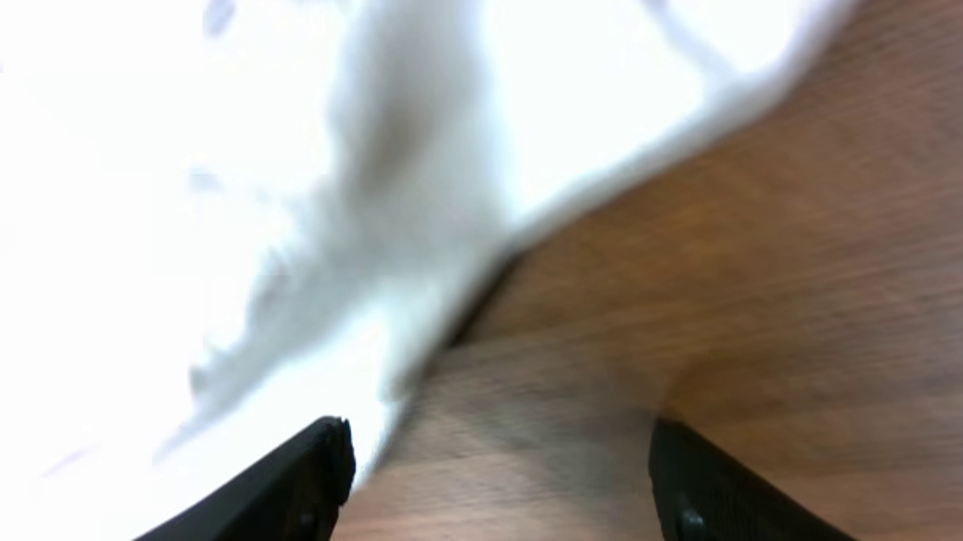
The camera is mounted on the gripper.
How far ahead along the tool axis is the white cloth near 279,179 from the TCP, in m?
Approximately 0.042 m.
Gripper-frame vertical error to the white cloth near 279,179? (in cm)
The gripper should go 3.8 cm up.
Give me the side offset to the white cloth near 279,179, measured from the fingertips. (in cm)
Estimate: 5.1 cm left.
